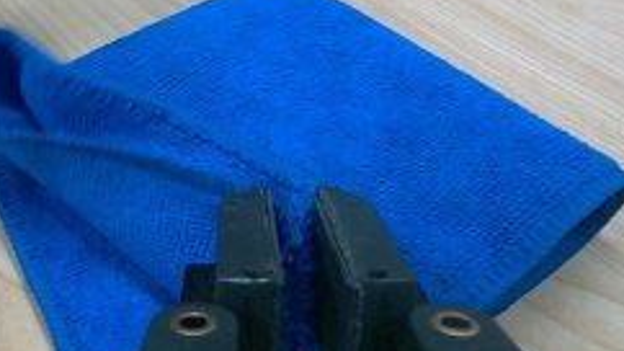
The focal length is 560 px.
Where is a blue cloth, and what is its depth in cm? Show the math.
Position in the image: (266, 89)
Endpoints: (47, 321), (408, 41)
Span in pixels = √((408 - 47)² + (321 - 41)²) = 457 px
True span ≈ 14.0 cm
Distance from the camera = focal length · true span / span in pixels = 560 · 14.0 / 457 = 17.2 cm
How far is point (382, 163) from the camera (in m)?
0.16
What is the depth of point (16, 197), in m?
0.18
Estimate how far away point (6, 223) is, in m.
0.17
